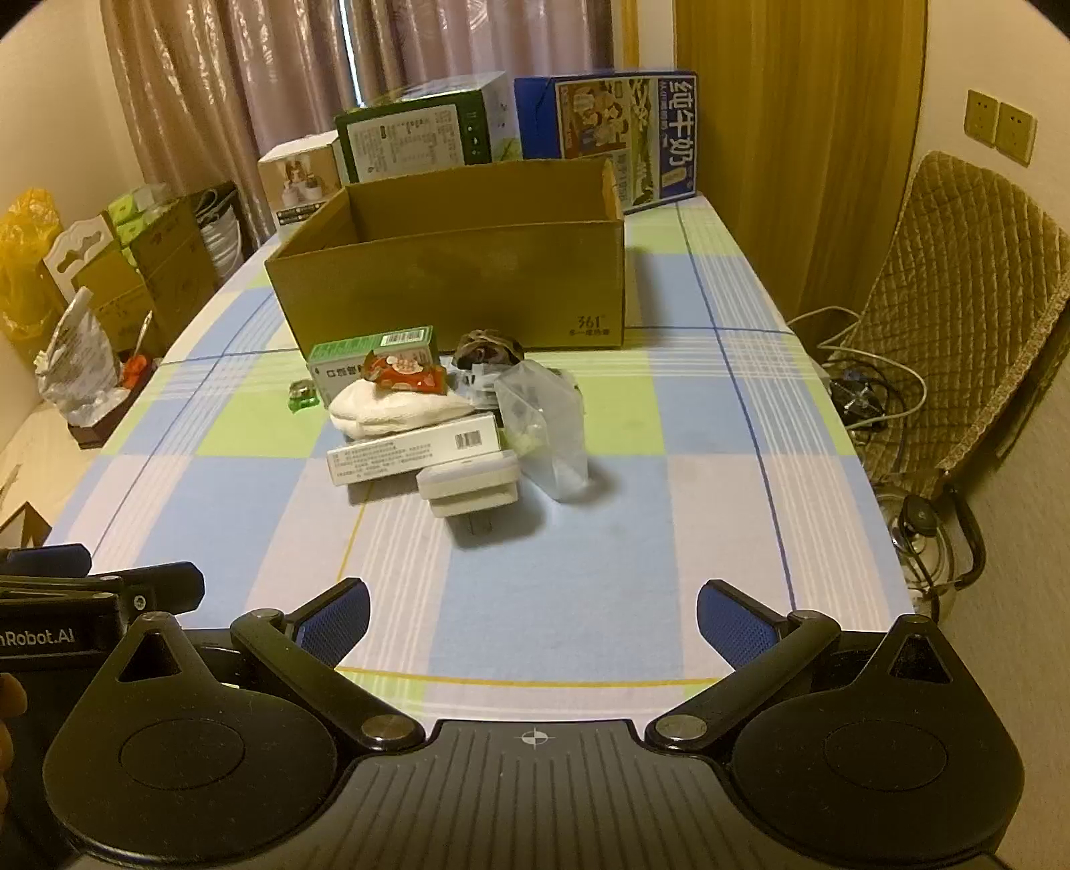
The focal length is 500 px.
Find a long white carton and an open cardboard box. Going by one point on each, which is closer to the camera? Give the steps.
Long white carton: at (414, 452), depth ≈ 35.0 cm
Open cardboard box: at (461, 288), depth ≈ 42.2 cm
Comparison: 35.0 < 42.2
Answer: long white carton
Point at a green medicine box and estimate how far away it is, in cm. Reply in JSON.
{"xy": [344, 351], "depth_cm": 40.9}
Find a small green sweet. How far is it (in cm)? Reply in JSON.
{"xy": [302, 395], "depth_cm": 44.8}
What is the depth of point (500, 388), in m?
0.321
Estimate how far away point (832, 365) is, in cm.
90.7
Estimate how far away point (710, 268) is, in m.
0.563
